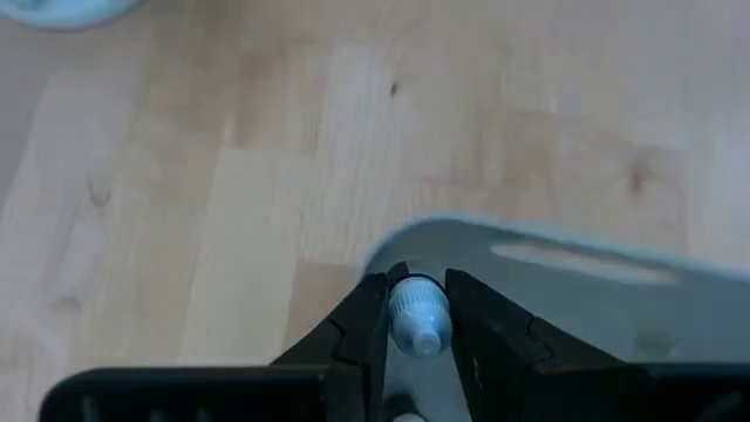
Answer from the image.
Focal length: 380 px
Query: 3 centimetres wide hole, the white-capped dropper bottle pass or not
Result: yes
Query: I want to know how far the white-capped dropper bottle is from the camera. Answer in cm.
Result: 8 centimetres
